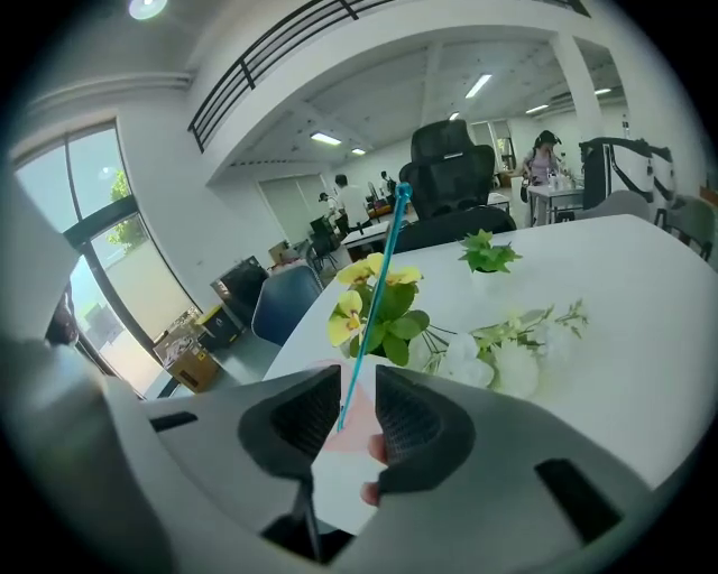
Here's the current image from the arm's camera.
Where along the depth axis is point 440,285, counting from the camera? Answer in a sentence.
Point 440,285 sits 31.1 centimeters from the camera.
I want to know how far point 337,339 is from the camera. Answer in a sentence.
From the look of it, point 337,339 is 14.6 centimeters from the camera.
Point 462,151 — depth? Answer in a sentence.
In this image, the depth of point 462,151 is roughly 55.2 centimeters.
